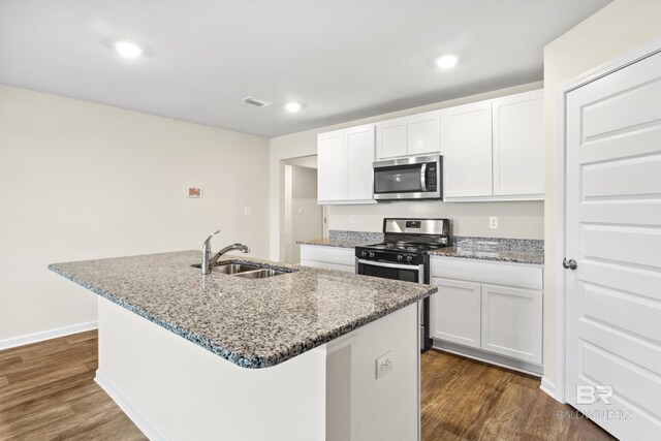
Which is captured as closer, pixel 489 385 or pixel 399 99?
pixel 489 385

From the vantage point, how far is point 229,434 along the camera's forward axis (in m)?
1.39

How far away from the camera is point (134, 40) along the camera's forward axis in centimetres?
220

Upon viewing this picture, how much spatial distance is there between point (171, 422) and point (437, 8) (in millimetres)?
2564

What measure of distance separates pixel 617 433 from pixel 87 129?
471cm

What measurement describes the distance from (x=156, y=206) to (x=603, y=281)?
161 inches

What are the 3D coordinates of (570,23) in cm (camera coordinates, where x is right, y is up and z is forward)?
(141, 116, 201)

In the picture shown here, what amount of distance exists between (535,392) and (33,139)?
4556 mm

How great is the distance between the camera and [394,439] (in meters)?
1.38

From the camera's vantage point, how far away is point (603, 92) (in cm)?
185

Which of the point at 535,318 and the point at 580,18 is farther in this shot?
the point at 535,318

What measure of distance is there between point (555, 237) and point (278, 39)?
2.16 meters

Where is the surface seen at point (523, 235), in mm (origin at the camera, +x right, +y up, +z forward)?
(1684, -135, 2994)

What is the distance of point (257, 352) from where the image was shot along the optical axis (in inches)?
32.5

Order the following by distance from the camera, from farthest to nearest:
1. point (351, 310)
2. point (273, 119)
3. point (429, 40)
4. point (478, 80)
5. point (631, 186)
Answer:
point (273, 119) > point (478, 80) > point (429, 40) > point (631, 186) > point (351, 310)

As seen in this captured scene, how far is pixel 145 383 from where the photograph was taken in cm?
188

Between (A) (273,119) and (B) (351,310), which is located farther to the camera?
(A) (273,119)

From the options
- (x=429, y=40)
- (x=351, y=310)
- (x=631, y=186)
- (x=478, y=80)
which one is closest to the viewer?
(x=351, y=310)

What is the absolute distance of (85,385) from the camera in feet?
7.78

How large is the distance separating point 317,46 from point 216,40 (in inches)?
25.9

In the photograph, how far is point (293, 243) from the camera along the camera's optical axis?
6004 mm

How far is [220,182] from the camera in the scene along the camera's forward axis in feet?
15.0

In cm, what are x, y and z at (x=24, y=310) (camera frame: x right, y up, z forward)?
(-281, -82, 314)
